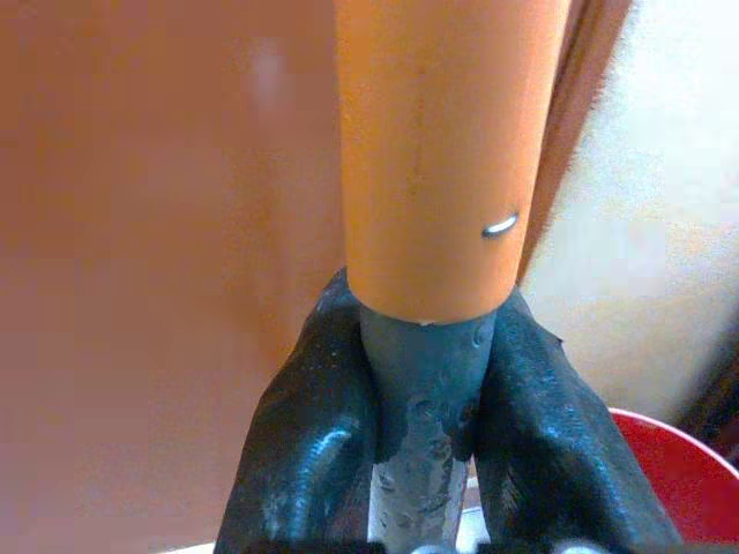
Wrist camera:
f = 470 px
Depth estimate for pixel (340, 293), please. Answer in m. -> about 0.078 m
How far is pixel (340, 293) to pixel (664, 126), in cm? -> about 55.6 cm
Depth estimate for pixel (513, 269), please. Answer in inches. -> about 2.4 in
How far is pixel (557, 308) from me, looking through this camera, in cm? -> about 63.6 cm
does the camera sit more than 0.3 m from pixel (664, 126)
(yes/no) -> yes
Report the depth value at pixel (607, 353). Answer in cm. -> about 71.5 cm
